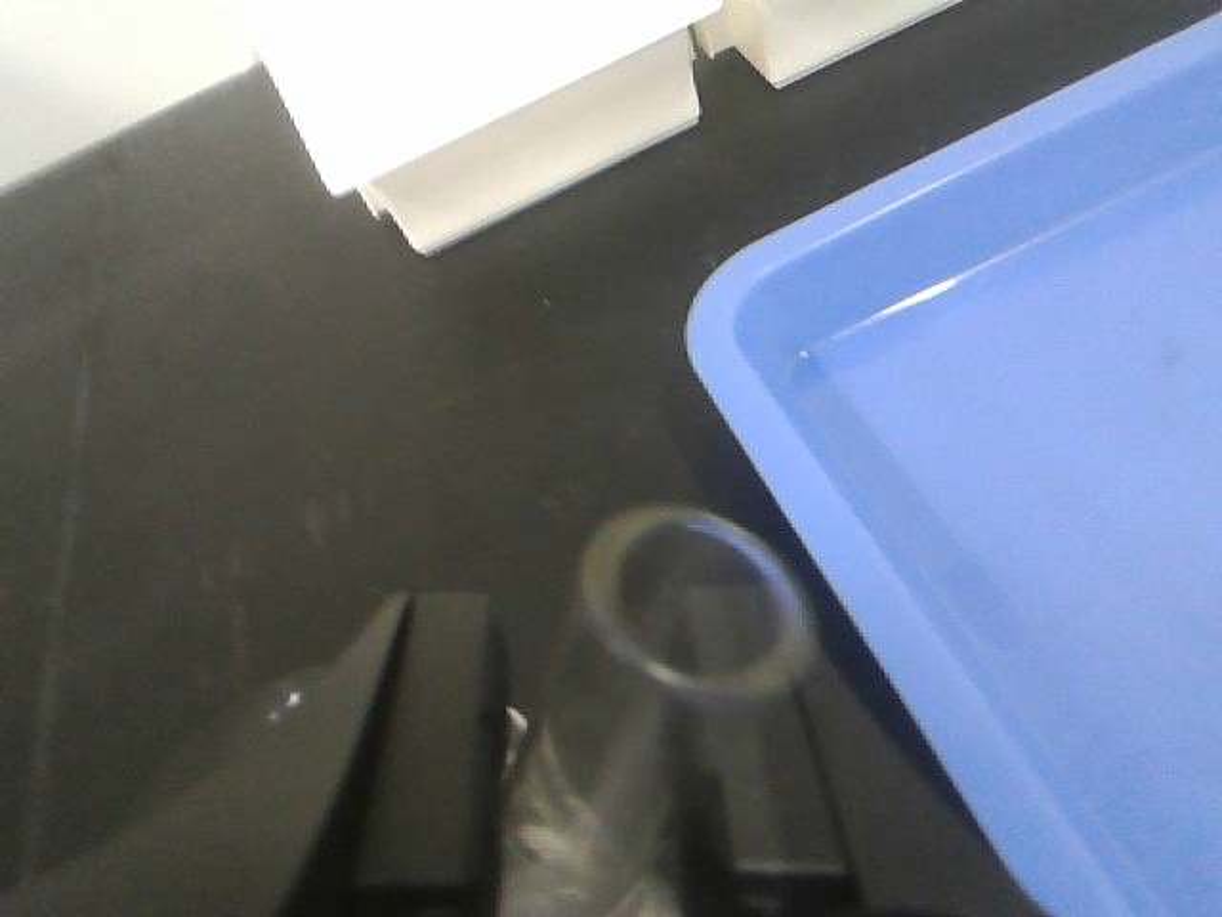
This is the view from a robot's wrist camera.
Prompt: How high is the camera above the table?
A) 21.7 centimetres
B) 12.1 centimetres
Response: A

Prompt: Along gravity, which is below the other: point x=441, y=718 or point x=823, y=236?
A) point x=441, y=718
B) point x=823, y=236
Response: B

